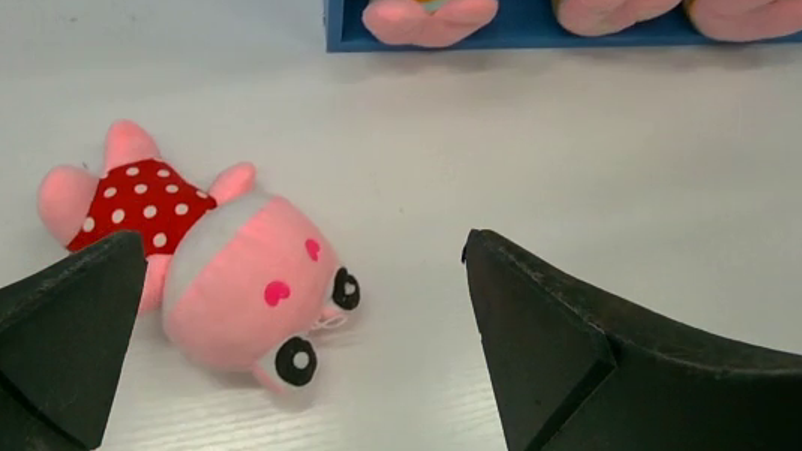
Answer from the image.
**Question:** how far ahead of the gripper tips is the plush at x=245, y=277 along its axis
Report lengths in centimetres. Roughly is fine. Leave out the unit.
**Answer:** 8

**Question:** Lateral offset, tool tip to the plush at x=245, y=277 in centimetres? Roughly is fine. Leave out the unit. Count left as positive.
**Answer:** +4

